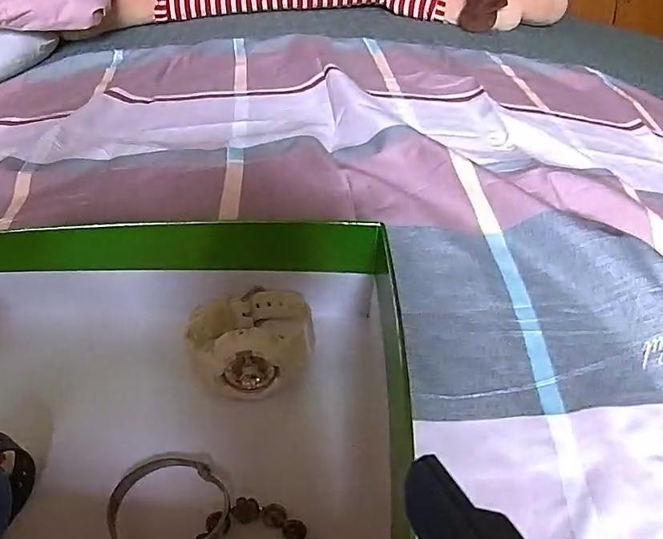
Operator: Camera distance of pixel (186, 462)? Tell me briefly.
Robot: The depth is 228 mm.
Operator: am i right that pixel (135, 499) is further from camera than pixel (540, 366)
Robot: No.
Operator: Where along the depth axis is pixel (560, 439), counting from the camera? Tell me briefly.
Robot: Depth: 251 mm.
Operator: Say how far pixel (135, 499) is from pixel (540, 366). Tell me briefly.
Robot: Around 247 mm, point to point.
